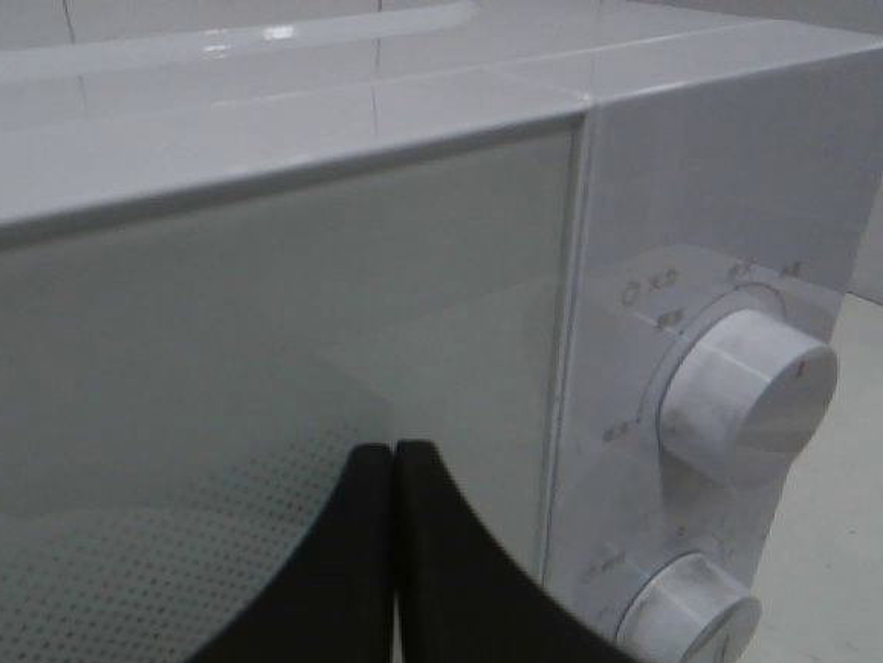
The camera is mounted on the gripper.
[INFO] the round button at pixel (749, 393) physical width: 3.2 cm
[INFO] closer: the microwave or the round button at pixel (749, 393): the microwave
